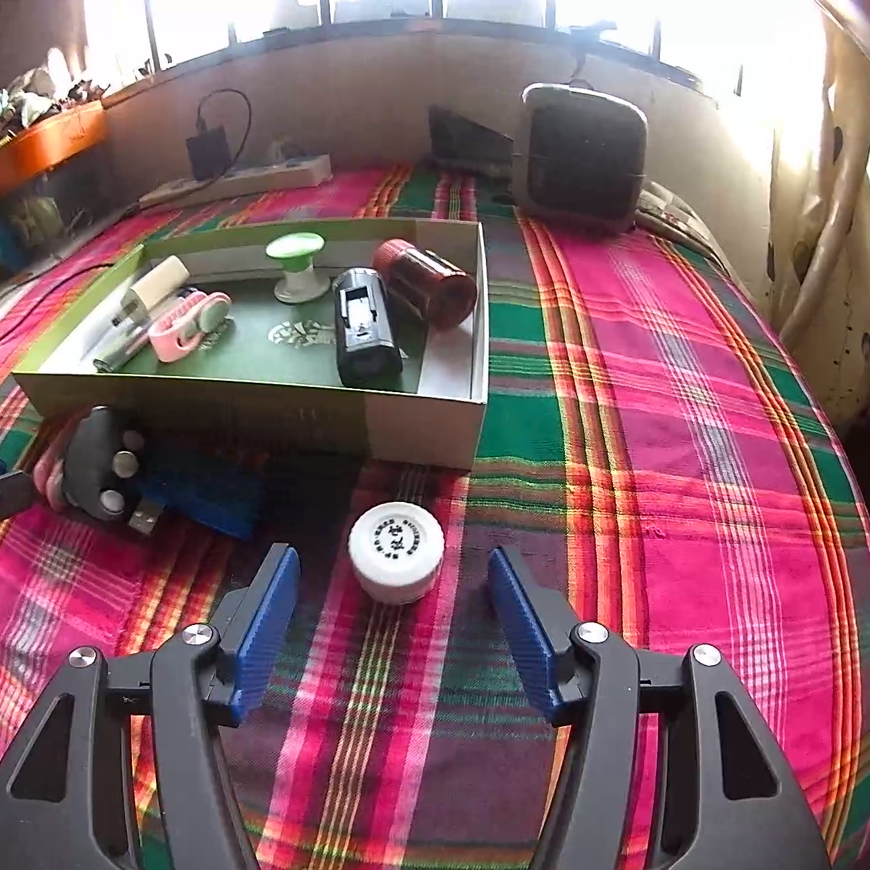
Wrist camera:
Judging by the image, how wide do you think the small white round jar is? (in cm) I'd put it at 2.7cm.
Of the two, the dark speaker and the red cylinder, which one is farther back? Looks like the dark speaker.
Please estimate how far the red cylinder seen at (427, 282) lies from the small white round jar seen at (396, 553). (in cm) ~12.7cm
